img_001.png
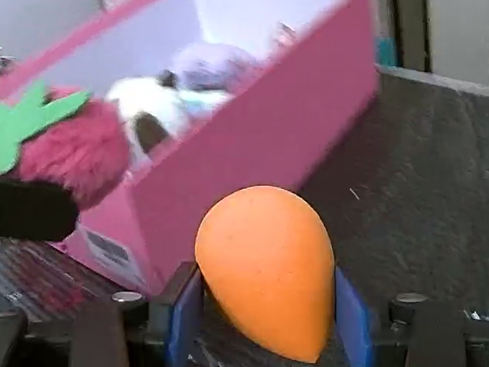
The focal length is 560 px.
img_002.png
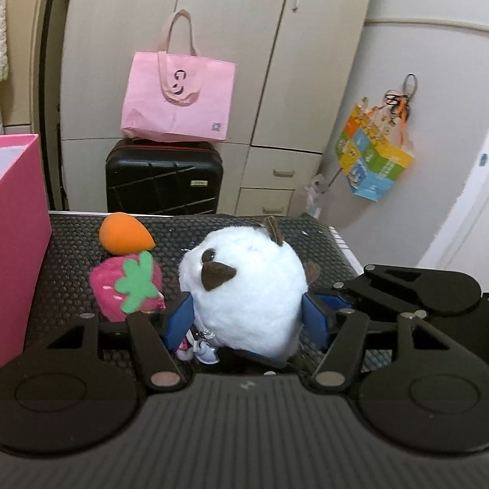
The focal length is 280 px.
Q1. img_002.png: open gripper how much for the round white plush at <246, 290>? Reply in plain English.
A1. For the round white plush at <246, 290>, the width is 7.0 cm.

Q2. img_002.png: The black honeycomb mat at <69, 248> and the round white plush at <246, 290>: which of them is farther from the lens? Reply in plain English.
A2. Of the black honeycomb mat at <69, 248> and the round white plush at <246, 290>, the more distant from the viewpoint is the black honeycomb mat.

